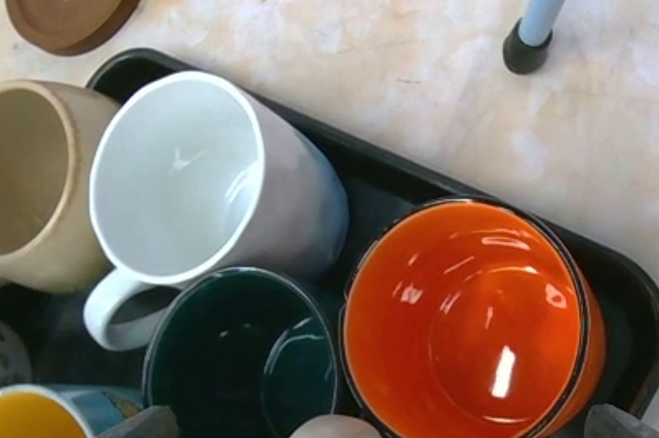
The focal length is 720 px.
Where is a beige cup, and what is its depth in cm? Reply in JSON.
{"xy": [15, 238], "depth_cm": 33.8}
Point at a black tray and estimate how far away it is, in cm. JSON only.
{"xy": [387, 183], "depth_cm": 34.2}
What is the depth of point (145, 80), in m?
0.406
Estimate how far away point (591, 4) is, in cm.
32.6
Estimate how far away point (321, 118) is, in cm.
37.1
